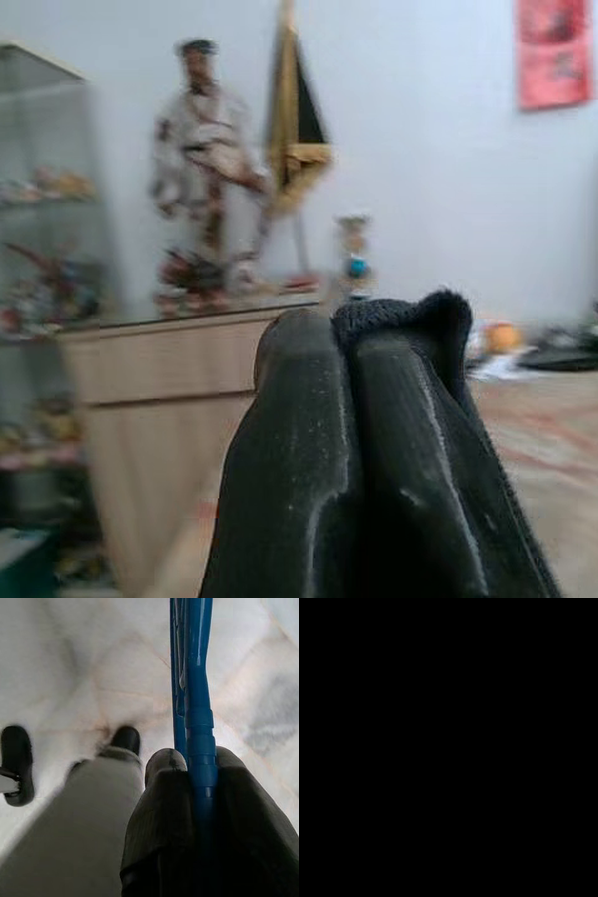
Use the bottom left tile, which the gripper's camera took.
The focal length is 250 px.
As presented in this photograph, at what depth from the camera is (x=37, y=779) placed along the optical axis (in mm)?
606

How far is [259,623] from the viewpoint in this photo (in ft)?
1.850

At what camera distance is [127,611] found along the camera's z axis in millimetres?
548

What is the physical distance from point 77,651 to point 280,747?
530 millimetres

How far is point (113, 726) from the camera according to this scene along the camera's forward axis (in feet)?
1.939

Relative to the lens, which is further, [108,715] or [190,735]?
[108,715]

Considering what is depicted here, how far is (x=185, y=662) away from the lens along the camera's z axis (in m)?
0.086

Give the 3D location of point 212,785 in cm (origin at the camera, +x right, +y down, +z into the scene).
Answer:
(1.7, 1.0, 6.9)

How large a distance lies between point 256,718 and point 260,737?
0.050 m

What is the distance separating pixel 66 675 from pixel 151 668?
0.631ft

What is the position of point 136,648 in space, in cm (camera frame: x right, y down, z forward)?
(-2.8, -22.1, 56.1)

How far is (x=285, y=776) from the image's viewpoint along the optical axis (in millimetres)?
631

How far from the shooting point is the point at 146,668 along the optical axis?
1.867 feet

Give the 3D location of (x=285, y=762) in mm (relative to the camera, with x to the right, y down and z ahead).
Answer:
(340, 38, 625)

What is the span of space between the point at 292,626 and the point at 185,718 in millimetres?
642

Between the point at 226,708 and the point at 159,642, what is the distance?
0.709 feet

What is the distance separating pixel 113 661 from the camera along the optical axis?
564 millimetres

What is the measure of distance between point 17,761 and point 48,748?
7.2 cm

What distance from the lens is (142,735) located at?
59.7 cm

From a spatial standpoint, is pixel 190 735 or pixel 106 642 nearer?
pixel 190 735
